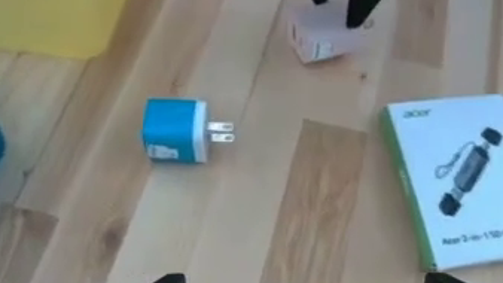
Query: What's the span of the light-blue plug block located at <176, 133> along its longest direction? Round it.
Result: close to 6 cm
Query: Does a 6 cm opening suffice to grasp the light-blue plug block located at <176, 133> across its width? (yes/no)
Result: Yes.
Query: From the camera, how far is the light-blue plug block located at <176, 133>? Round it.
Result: Roughly 29 cm.
